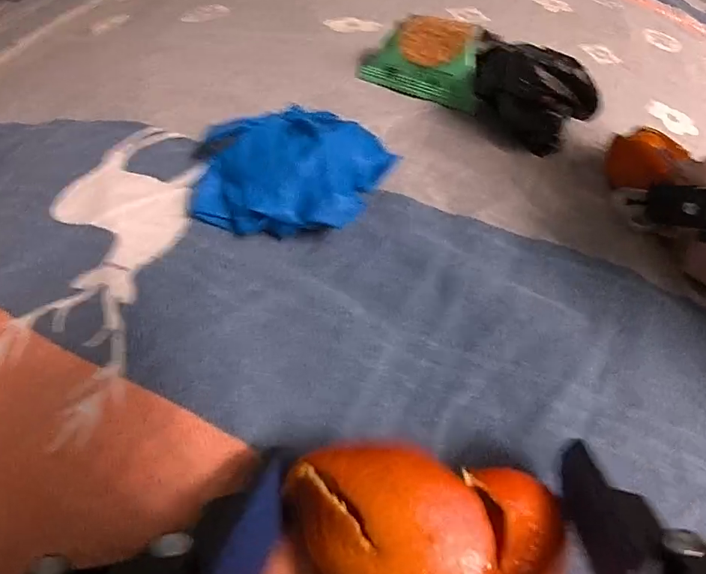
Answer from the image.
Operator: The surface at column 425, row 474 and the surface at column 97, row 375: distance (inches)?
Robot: 4.2 inches.
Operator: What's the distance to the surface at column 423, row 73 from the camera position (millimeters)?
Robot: 261 millimeters.
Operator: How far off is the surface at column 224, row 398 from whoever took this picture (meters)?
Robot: 0.130 meters.
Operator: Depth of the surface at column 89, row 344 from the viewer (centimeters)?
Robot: 13.8 centimeters.
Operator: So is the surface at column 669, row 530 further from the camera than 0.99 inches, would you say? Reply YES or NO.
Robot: YES.
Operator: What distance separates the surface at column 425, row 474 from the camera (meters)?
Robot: 0.090 meters.
